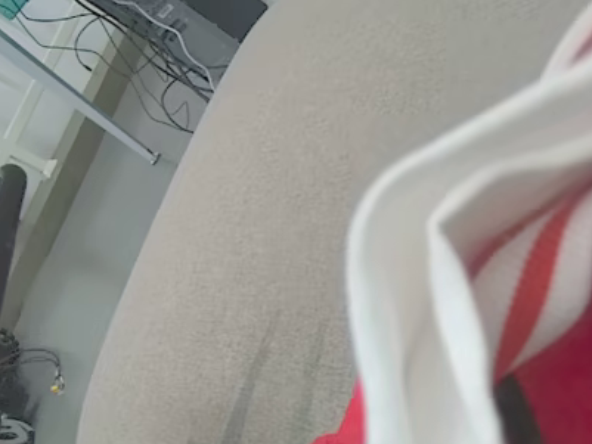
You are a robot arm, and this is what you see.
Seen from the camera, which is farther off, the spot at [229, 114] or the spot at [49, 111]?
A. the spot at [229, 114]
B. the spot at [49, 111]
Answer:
B
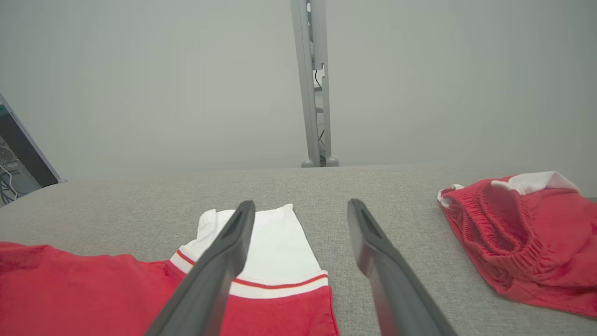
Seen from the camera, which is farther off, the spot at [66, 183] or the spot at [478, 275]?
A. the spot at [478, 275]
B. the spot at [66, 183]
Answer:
B
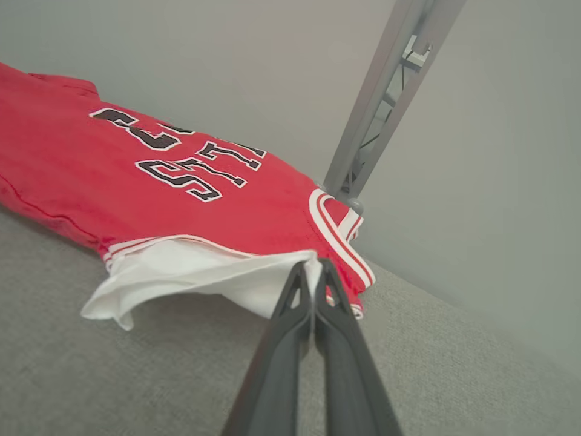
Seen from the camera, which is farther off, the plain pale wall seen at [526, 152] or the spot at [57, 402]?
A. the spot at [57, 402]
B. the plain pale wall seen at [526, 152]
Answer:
B
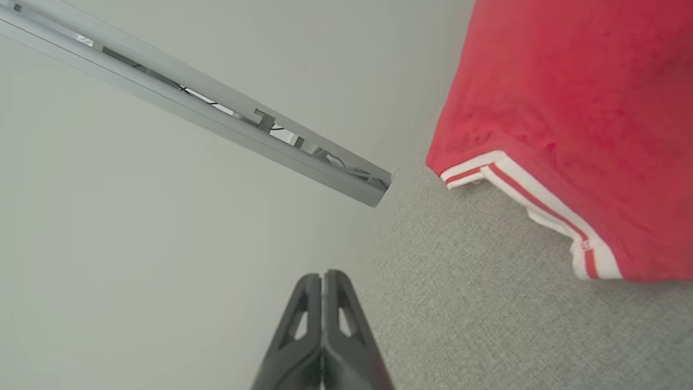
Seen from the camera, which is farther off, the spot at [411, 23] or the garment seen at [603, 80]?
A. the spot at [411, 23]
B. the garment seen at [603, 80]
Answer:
A
